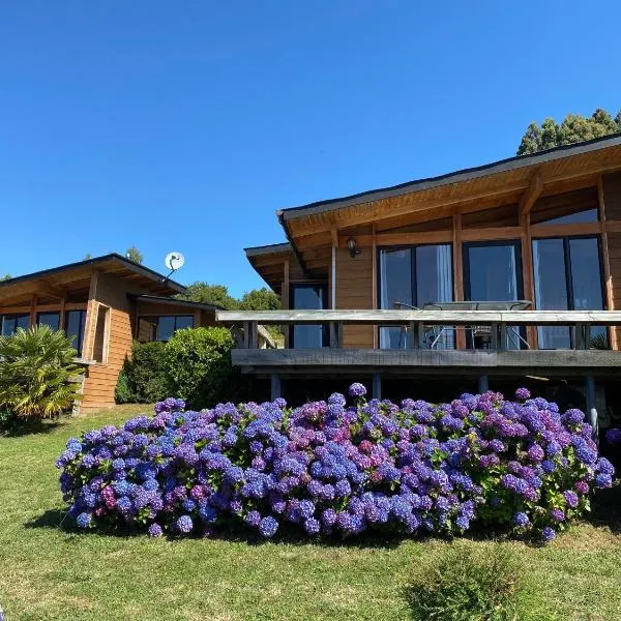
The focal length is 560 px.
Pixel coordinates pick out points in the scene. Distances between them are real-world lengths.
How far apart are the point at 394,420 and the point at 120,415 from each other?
940cm

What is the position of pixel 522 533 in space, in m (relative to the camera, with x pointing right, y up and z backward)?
(1.73, -1.82, -4.53)

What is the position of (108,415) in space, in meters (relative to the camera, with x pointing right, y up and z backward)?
(-4.66, -2.42, -12.79)

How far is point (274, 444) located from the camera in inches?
187

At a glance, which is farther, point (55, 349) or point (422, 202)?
point (55, 349)

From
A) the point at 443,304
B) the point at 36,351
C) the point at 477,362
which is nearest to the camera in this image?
the point at 477,362

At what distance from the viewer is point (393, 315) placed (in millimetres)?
6711

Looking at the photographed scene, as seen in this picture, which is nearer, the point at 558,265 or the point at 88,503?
the point at 88,503

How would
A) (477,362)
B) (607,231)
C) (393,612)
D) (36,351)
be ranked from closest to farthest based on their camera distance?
(393,612) → (477,362) → (607,231) → (36,351)

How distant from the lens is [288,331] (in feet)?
39.2

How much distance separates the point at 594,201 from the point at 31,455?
1031cm

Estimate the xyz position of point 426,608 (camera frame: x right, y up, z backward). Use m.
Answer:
(0.66, -1.67, -3.13)

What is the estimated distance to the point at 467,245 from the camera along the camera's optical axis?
9539mm

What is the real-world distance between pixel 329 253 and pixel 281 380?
156 inches

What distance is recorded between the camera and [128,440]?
16.6 ft

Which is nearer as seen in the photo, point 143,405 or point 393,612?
point 393,612

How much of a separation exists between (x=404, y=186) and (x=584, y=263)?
3.35 metres

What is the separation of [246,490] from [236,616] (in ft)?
4.23

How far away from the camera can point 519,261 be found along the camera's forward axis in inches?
369

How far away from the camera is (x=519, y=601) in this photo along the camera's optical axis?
3.07m

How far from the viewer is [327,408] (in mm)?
5137

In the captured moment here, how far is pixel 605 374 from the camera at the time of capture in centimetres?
649

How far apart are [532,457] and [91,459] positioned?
12.3 feet
